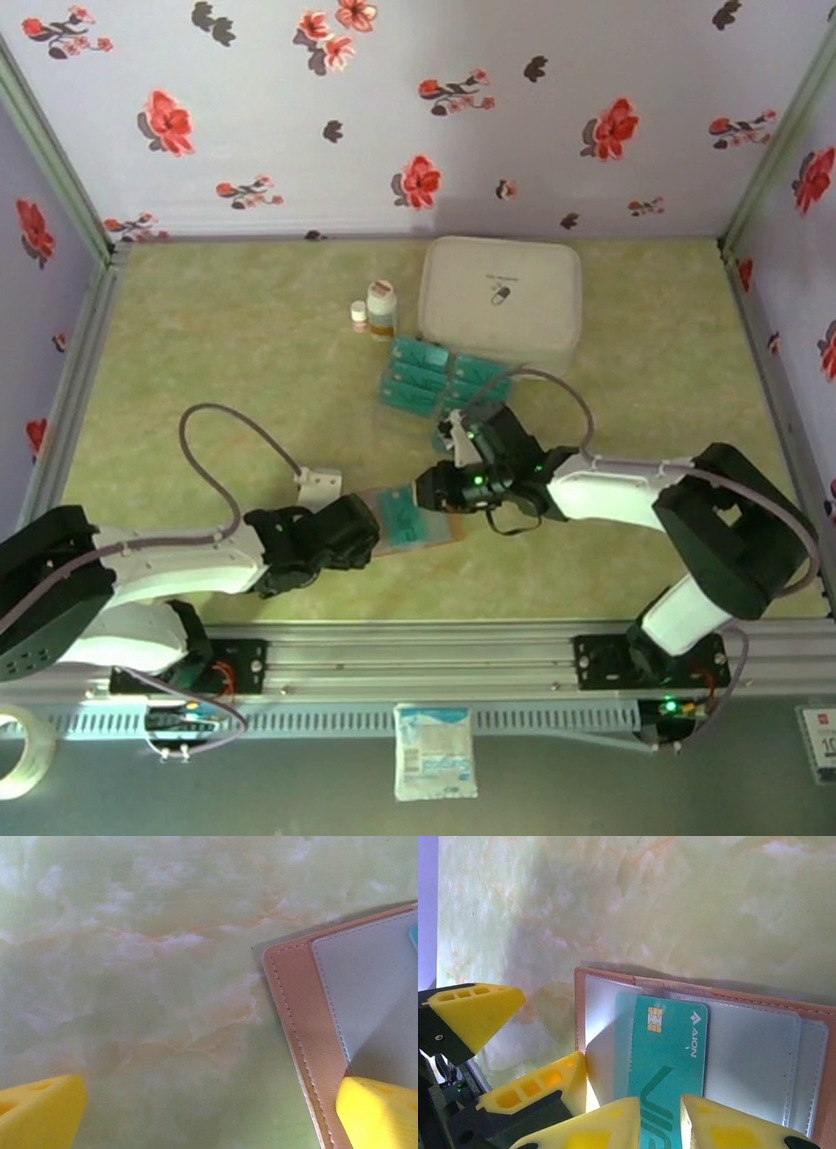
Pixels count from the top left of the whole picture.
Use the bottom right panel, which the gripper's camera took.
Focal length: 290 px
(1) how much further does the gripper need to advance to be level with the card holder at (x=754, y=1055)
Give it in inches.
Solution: 0.8 inches
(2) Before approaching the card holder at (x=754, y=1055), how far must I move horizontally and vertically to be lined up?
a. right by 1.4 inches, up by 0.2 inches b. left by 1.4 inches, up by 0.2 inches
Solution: a
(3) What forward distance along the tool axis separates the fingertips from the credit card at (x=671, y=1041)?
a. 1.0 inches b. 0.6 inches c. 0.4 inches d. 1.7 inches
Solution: d
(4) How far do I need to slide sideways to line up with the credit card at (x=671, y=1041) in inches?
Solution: Right by 0.2 inches
